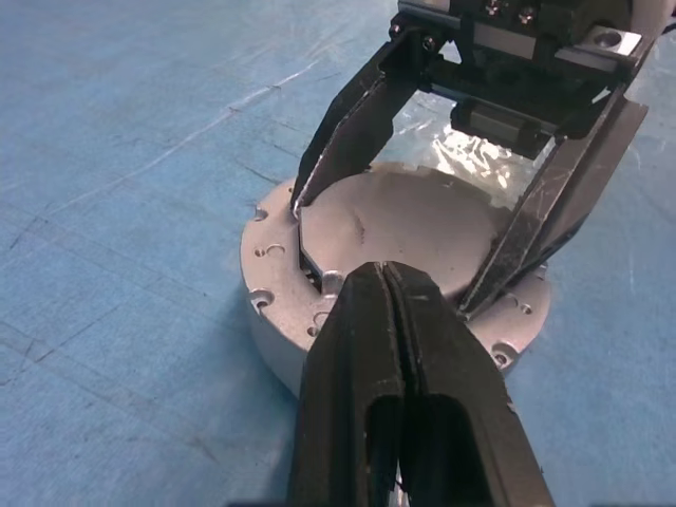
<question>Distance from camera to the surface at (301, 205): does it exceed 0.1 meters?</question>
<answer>Yes</answer>
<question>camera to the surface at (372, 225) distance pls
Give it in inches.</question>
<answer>4.9 inches</answer>
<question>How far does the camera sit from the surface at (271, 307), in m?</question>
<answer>0.111 meters</answer>
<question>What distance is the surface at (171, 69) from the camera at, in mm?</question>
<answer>264 millimeters</answer>
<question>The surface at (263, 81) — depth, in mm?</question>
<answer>265 millimeters</answer>
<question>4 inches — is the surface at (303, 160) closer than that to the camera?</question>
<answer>No</answer>
